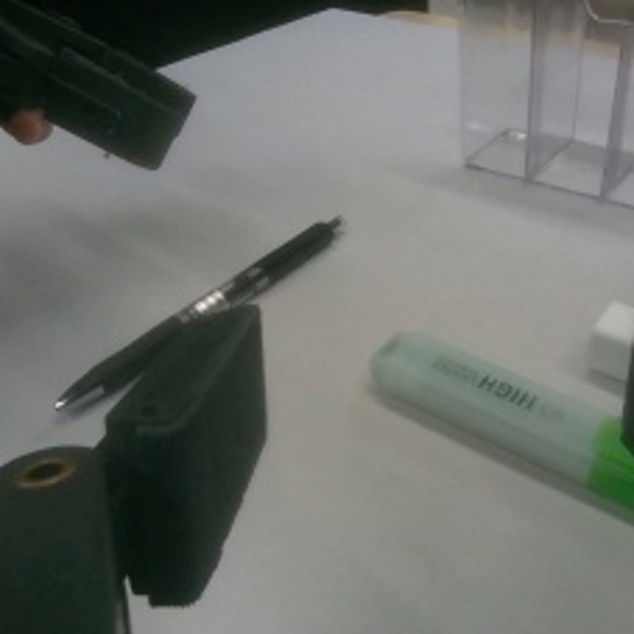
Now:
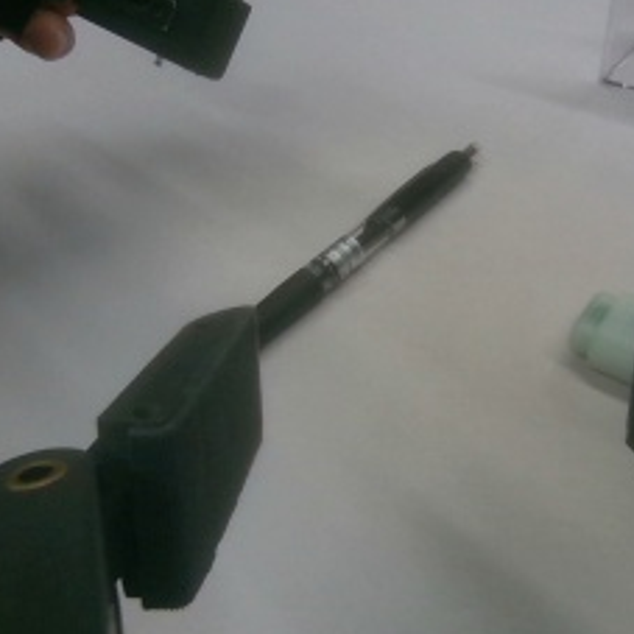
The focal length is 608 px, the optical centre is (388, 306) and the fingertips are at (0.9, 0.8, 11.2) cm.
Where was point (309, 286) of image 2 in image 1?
[174, 330]
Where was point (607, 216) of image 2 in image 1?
[437, 274]
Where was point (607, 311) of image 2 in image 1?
[396, 346]
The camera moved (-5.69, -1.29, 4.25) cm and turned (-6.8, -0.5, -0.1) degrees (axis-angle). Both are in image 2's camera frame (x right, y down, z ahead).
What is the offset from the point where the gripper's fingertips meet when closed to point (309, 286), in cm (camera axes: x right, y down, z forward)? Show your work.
Same point in image 1: (174, 330)
Lens distortion: small
Corrected for the turn = (174, 330) rotated by (6.8, 0.5, 0.1) degrees = (179, 257)
Parallax in x = 179 - 309 = -130 px
Pixels from centre = 179 - 388 = -209 px
Depth = (focal length * move right - pixels from centre * move ahead) / parallax = (608 * (-5.69) - (-209) * 4.25) / (-130) = (-3459.52 - (-888.25)) / (-130) = -2571.27 / (-130) = 19.8 cm
Right of the camera = (x - centre x) * depth / focal length = (309 - 388) * 19.8 / 608 = -2.6 cm
Down from the camera = (y - centre y) * depth / focal length = (286 - 306) * 19.8 / 608 = -0.7 cm
Offset = (right, down, depth) - fingertips = (-2.6, -0.7, 19.8) - (0.9, 0.8, 11.2) = (-3.5, -1.5, 8.6) cm
Would the fingertips close on that exact spot? no
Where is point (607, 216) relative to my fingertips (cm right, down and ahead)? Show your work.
Same point in image 1: (437, 274)
Lens distortion: small
Corrected for the turn = (437, 274) rotated by (6.8, 0.5, 0.1) degrees = (443, 201)
Parallax in x = 443 - 607 = -164 px
Pixels from centre = 443 - 388 = 55 px
Depth = (focal length * move right - pixels from centre * move ahead) / parallax = (608 * (-5.69) - 55 * 4.25) / (-164) = (-3459.52 - 233.75) / (-164) = -3693.27 / (-164) = 22.5 cm
Right of the camera = (x - centre x) * depth / focal length = (607 - 388) * 22.5 / 608 = 8.1 cm
Down from the camera = (y - centre y) * depth / focal length = (216 - 306) * 22.5 / 608 = -3.3 cm
Offset = (right, down, depth) - fingertips = (8.1, -3.3, 22.5) - (0.9, 0.8, 11.2) = (7.2, -4.1, 11.3) cm
Would the fingertips close on that exact spot? no
